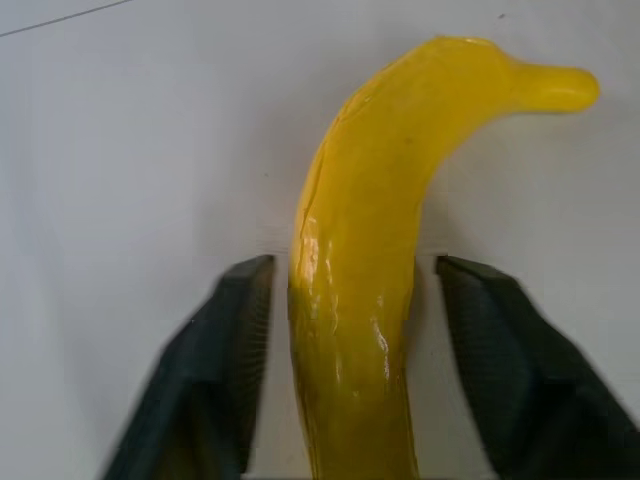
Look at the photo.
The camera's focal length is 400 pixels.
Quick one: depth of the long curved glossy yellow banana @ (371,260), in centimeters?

7.9 cm

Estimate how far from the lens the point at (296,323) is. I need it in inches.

3.2 in

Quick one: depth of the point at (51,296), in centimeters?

10.6 cm

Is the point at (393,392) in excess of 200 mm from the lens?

no

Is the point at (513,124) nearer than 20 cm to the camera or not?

yes

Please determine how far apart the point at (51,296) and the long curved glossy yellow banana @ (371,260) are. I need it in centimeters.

8.8 cm

